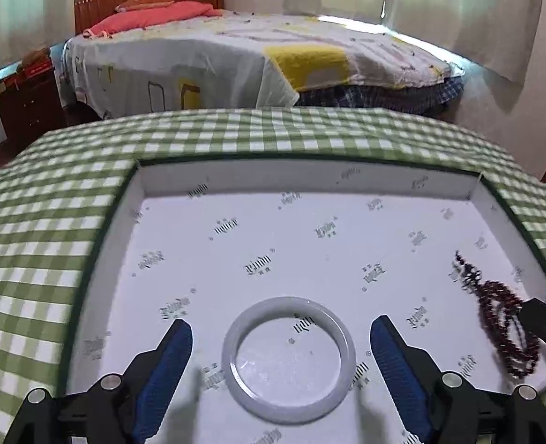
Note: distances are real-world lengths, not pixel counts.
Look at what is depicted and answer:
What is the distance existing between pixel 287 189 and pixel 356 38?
98.7 cm

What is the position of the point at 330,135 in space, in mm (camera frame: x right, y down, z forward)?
(64, -100, 315)

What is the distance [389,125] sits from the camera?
0.417m

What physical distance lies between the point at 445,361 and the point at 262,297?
12.1 centimetres

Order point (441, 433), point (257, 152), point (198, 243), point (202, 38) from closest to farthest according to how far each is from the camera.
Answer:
point (441, 433)
point (198, 243)
point (257, 152)
point (202, 38)

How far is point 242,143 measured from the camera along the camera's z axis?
0.305 metres

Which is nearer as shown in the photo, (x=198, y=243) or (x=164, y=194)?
(x=198, y=243)

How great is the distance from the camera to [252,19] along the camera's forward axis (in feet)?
3.925

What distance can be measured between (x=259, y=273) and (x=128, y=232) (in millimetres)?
101

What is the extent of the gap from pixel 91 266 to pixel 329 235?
160 millimetres

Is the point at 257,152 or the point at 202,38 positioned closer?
the point at 257,152

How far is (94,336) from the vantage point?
5.00 inches

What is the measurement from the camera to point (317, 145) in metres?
0.303

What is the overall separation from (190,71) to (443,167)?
546mm

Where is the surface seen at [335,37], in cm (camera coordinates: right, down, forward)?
(19.7, -60.9, 78.6)

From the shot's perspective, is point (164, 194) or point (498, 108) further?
point (498, 108)

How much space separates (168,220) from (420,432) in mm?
204

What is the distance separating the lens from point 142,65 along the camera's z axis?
2.228 feet

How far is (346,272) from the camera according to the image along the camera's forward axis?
0.183 m

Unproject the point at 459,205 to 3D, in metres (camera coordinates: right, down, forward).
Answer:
(0.191, -0.021, 0.250)

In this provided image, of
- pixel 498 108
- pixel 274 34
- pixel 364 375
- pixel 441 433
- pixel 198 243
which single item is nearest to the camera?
pixel 441 433

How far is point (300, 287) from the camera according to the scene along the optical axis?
17.3cm

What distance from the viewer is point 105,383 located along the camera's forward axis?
6.5cm
